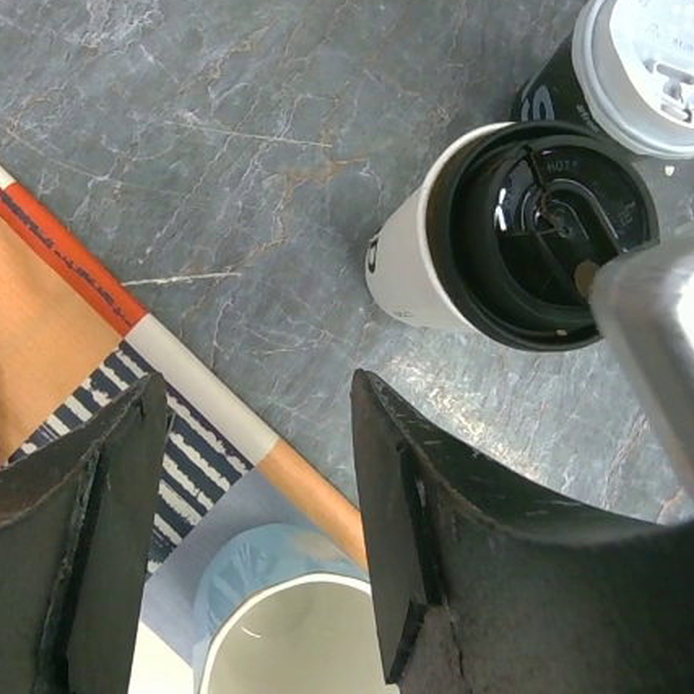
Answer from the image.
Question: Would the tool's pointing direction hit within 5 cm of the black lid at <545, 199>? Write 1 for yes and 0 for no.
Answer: 0

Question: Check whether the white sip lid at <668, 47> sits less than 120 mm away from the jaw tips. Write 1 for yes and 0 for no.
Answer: 0

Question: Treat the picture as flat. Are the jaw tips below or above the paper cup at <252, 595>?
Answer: above

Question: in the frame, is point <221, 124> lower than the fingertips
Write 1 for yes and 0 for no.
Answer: 0

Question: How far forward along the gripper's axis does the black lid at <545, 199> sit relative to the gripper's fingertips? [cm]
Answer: 10.0

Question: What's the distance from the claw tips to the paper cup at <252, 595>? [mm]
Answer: 106

